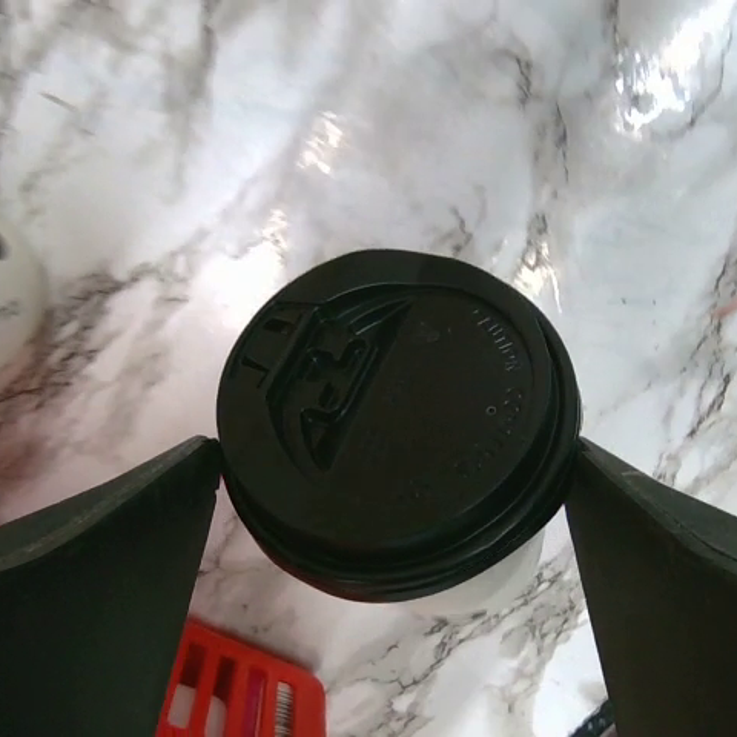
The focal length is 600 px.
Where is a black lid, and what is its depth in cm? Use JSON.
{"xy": [401, 407], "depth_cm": 13.4}
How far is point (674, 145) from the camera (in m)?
0.206
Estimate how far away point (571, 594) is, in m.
0.280
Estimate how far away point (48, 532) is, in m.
0.087
